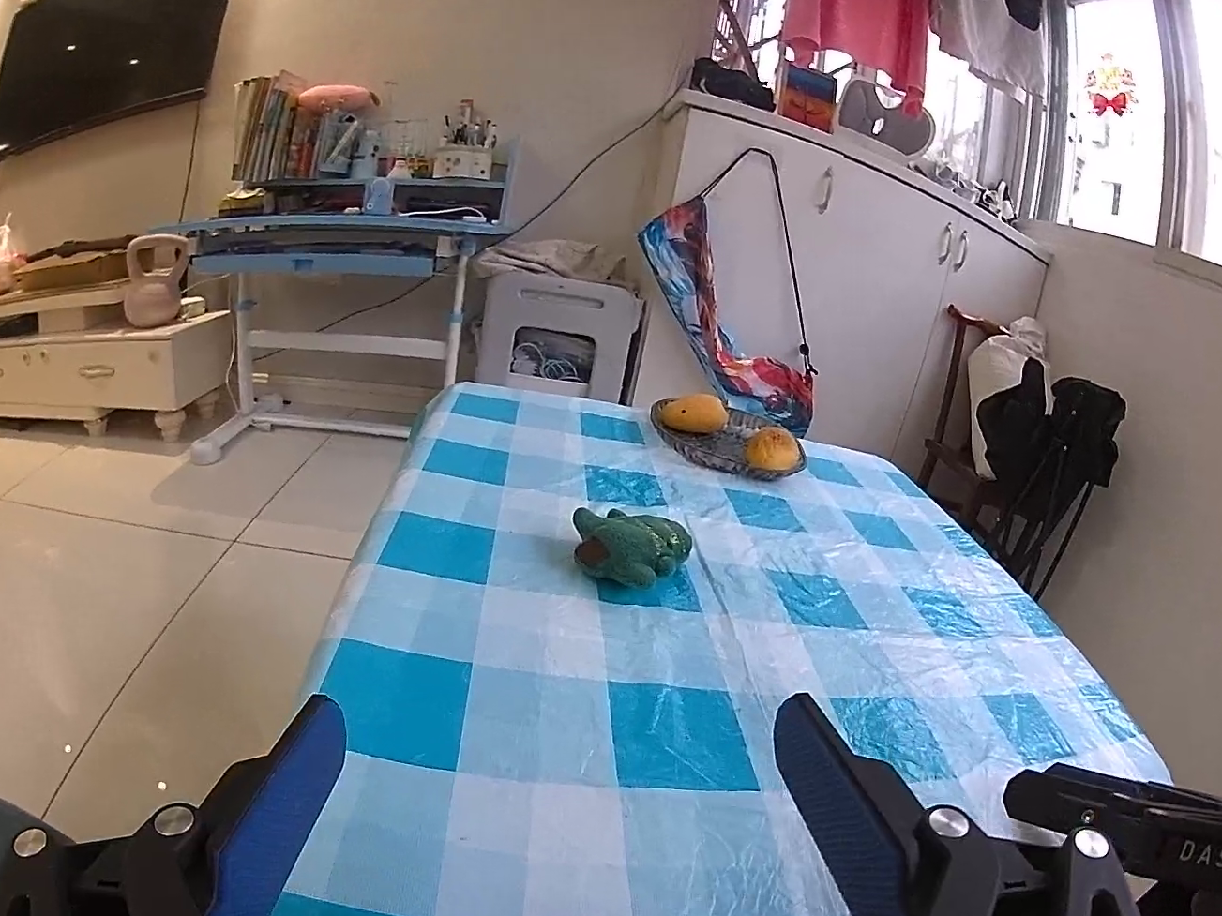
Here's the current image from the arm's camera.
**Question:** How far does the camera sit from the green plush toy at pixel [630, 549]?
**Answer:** Approx. 295 millimetres

